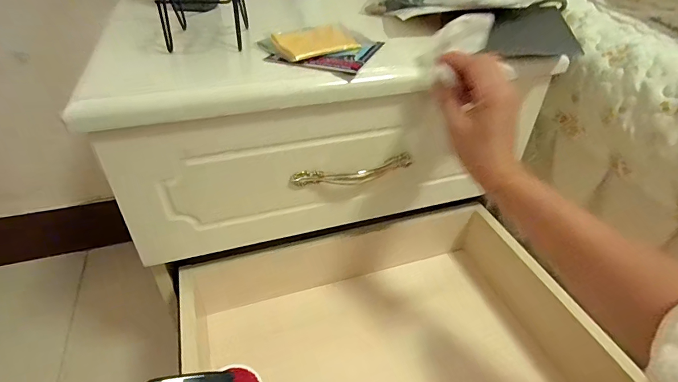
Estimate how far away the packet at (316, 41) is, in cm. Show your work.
Opposite edges: (275, 49), (353, 36)
Real size ≈ 8.1 cm
Size in pixels = √((353 - 275)² + (49 - 36)²) = 79 px
Focal length ≈ 390 px
Distance from the camera = focal length × real size / size in pixels = 390 × 8.1 / 79 = 40.0 cm
